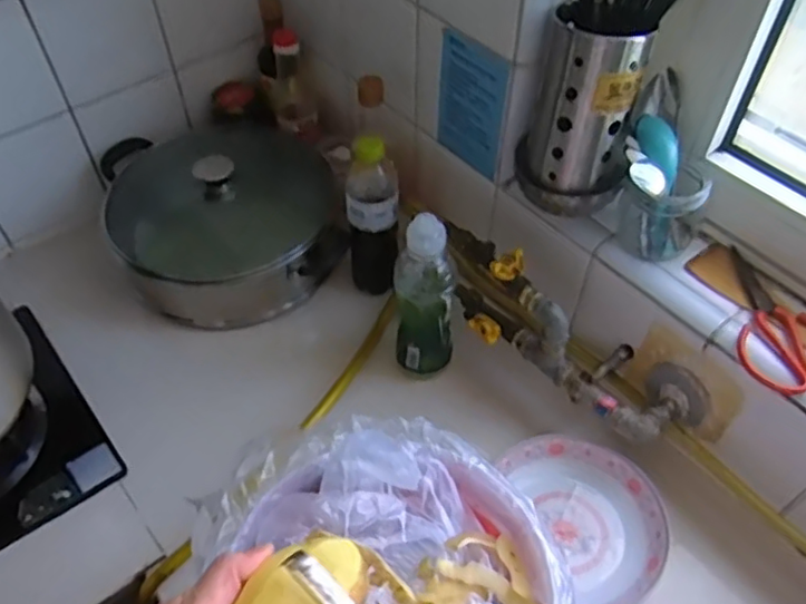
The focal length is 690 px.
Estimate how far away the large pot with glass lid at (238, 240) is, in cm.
96.2
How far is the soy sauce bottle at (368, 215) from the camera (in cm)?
88.0
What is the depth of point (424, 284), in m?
0.76
